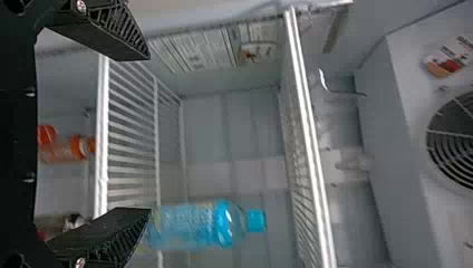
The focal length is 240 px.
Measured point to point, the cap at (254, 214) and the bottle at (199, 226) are 7.8 centimeters apart.
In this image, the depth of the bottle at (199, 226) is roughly 32.4 centimeters.
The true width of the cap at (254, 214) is 2.6 centimeters.
